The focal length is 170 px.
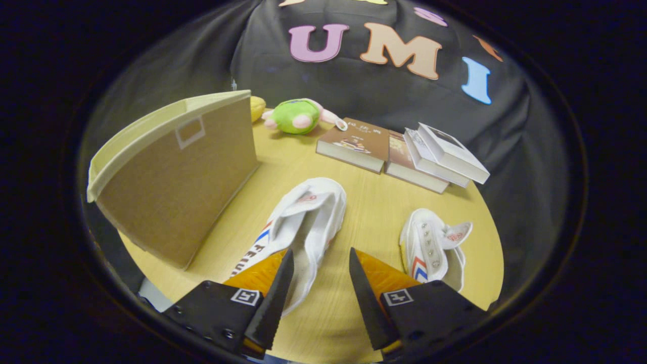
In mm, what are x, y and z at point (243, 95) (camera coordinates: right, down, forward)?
(-127, -161, 189)

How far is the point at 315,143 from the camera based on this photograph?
414 millimetres

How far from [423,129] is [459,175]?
218mm

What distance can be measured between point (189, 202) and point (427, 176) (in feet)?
1.465

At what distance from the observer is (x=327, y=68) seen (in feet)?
1.878

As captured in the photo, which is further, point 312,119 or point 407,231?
point 312,119

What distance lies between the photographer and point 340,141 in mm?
374

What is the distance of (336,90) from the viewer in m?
0.647

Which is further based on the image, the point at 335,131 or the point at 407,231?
the point at 335,131

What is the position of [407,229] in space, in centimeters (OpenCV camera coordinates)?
(11.7, 6.9, 21.8)

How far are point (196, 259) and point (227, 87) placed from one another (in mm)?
1028

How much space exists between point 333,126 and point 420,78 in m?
0.508

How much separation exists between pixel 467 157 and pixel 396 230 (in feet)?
0.931

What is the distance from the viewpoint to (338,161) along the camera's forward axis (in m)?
0.371

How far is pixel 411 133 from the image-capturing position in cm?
46.0

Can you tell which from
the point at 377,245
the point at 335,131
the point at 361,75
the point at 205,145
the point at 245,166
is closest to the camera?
the point at 205,145

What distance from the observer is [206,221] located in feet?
0.627

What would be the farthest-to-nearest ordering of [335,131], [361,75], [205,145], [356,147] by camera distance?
[361,75] → [335,131] → [356,147] → [205,145]

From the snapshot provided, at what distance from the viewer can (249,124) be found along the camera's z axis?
0.240 m

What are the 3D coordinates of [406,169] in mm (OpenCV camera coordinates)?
(178, -50, 343)

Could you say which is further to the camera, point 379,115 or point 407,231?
point 379,115

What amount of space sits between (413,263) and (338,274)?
98 mm

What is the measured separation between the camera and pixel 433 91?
49.7 centimetres
